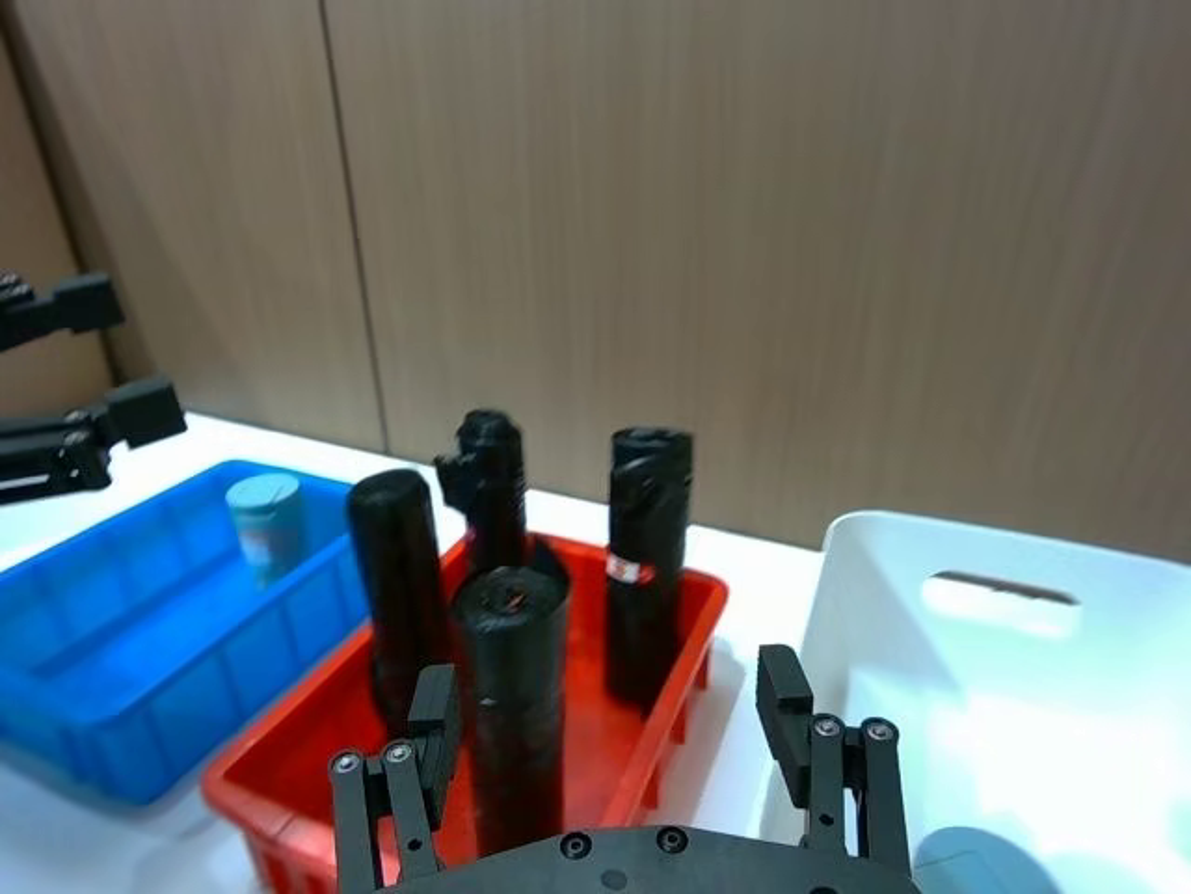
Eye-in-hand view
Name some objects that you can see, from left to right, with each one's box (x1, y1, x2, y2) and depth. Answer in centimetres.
- blue plastic tray: [0, 462, 367, 805]; 49.6 cm
- red plastic basket: [203, 538, 728, 894]; 34.3 cm
- light blue round lid: [225, 473, 300, 512]; 51.5 cm
- black cylinder: [348, 469, 452, 738]; 34.5 cm
- black cylinder: [435, 410, 525, 574]; 43.1 cm
- black cylinder: [452, 568, 569, 855]; 26.2 cm
- black cylinder: [605, 428, 692, 711]; 38.9 cm
- white plastic bin: [800, 512, 1191, 894]; 42.5 cm

